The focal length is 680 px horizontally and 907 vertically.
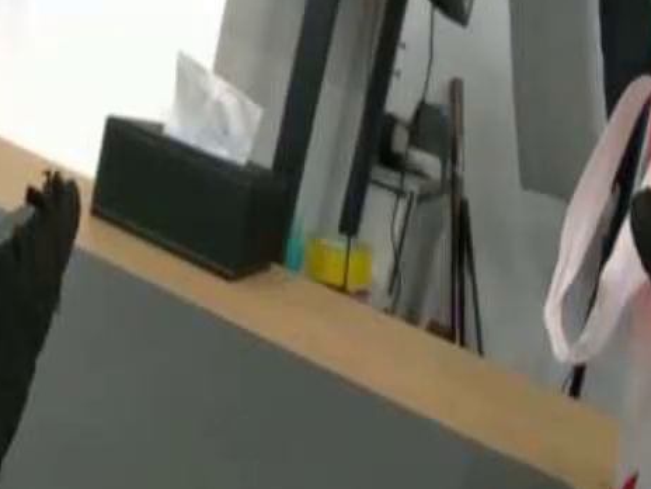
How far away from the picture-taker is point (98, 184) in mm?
821

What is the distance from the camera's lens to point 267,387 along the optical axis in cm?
55.5

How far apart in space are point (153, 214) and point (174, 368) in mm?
305

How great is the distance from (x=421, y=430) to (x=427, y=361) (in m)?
0.154

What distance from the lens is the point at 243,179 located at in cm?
76.9

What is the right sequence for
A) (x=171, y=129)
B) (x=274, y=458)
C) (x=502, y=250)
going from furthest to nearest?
1. (x=502, y=250)
2. (x=171, y=129)
3. (x=274, y=458)

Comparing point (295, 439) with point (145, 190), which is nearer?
point (295, 439)

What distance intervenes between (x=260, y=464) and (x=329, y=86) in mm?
958

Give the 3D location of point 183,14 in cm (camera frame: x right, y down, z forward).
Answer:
(-20.4, -24.6, 95.5)

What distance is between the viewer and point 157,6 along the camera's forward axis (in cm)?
96.5

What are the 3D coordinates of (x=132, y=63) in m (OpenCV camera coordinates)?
(-0.284, -0.199, 0.983)

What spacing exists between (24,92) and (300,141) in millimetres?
438

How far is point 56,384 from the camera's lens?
446mm

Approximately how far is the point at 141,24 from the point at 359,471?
671mm

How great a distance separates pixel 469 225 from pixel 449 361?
7.087 feet

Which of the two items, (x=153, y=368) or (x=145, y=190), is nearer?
(x=153, y=368)

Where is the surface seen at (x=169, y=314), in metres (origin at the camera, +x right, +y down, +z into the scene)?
(-0.143, 0.047, 0.620)

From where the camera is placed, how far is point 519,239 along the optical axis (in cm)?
294.7

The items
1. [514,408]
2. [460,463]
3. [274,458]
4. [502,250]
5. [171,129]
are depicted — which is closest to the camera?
[274,458]

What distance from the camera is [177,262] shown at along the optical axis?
775mm

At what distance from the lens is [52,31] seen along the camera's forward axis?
1021 millimetres

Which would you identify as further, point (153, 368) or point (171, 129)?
point (171, 129)

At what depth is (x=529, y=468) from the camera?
0.596 metres
